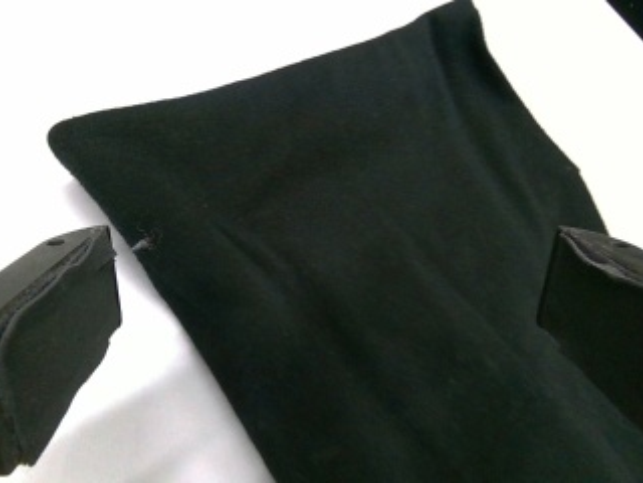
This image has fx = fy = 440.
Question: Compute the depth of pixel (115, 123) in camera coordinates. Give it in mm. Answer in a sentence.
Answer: Relative to the camera, pixel (115, 123) sits at a depth of 125mm.

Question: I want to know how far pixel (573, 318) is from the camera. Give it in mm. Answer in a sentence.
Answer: The distance from the camera to pixel (573, 318) is 85mm.

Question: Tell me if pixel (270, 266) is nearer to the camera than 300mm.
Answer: yes

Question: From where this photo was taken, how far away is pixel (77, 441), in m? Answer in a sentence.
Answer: Along the camera's viewing axis, pixel (77, 441) is 0.108m out.

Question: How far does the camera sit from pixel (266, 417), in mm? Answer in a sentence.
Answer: The z-distance from the camera to pixel (266, 417) is 111mm.

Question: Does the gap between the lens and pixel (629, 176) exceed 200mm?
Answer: yes

